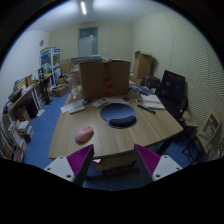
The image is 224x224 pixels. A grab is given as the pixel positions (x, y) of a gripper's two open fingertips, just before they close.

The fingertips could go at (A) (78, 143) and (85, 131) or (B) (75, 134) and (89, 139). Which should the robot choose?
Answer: B

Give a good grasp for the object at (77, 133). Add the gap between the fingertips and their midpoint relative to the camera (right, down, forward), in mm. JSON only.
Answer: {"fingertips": [[74, 135], [88, 141]], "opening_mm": 85, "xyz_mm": [-150, 128, 389]}

